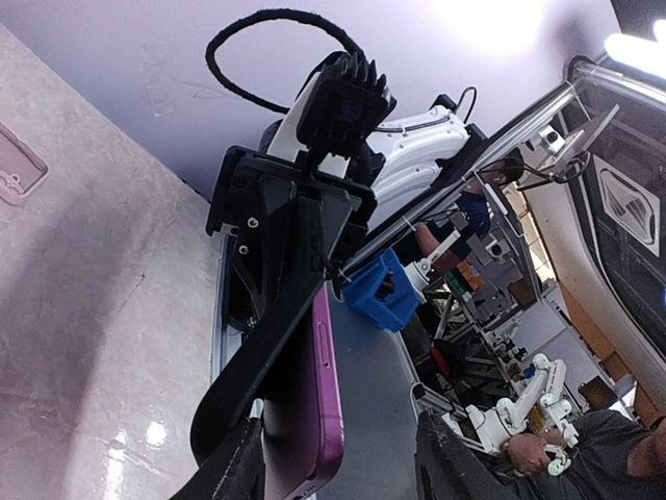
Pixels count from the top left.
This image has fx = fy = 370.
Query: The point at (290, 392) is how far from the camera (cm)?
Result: 11.7 centimetres.
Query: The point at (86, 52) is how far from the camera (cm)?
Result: 44.8 centimetres.
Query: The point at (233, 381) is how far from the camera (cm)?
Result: 9.6 centimetres.
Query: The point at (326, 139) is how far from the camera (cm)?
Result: 18.5 centimetres.
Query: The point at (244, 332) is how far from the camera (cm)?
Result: 42.7 centimetres.
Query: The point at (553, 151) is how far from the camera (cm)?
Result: 67.2 centimetres.
